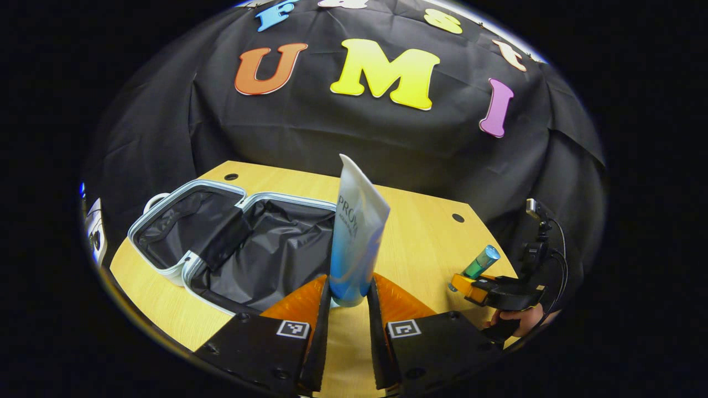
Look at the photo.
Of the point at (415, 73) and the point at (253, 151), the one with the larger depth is the point at (253, 151).
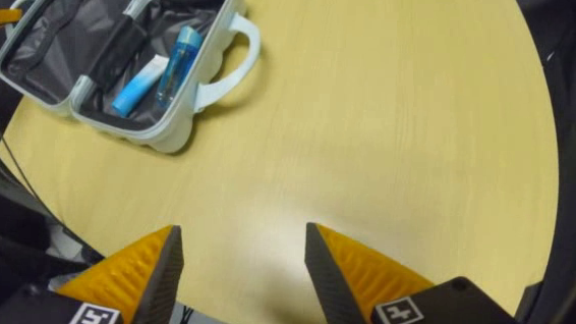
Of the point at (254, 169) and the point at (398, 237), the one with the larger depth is the point at (254, 169).
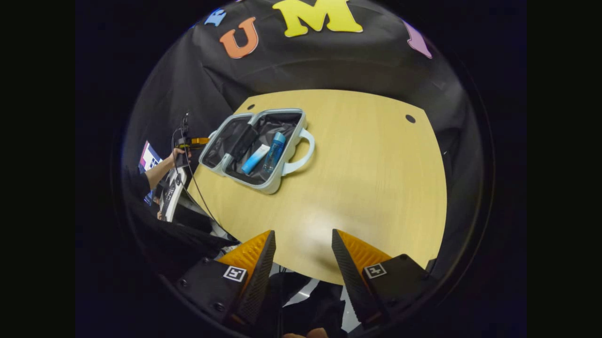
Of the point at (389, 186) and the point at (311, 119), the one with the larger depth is the point at (311, 119).
